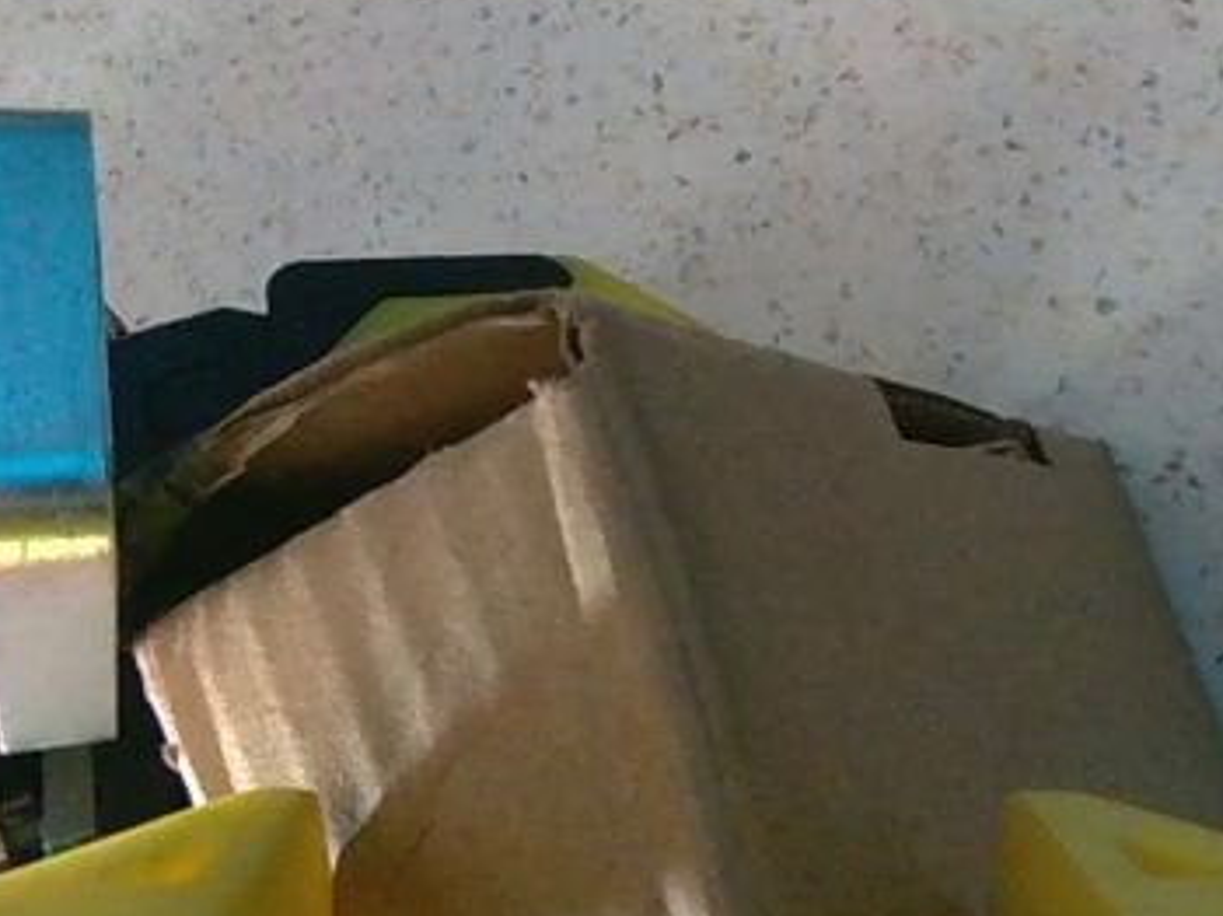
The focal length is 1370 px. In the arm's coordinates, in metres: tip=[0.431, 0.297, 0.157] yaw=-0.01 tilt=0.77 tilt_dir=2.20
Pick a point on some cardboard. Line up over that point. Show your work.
Cardboard: pixel (658, 645)
Spot straight below the gripper: (665, 861)
Error right in the picture ≈ 0.007 m
Error up in the picture ≈ 0.016 m
Picture right, in the arm's axes = (cos(yaw), sin(yaw)) = (cos(-0.01), sin(-0.01)) = (1.000, -0.010)
Picture up, in the arm's axes = (-sin(yaw), cos(yaw)) = (0.010, 1.000)
Move = error right · picture right + error up · picture up = 0.007 · (1.000, -0.010) + 0.016 · (0.010, 1.000) = (0.007, 0.016) m
New position = tip + move = (0.431, 0.297) + (0.007, 0.016) = (0.438, 0.313) m
Length of the move = √(0.007² + 0.016²) = 0.017 m
Lined up before moving (within 0.02 m)? 0.017 < 0.02, so yes
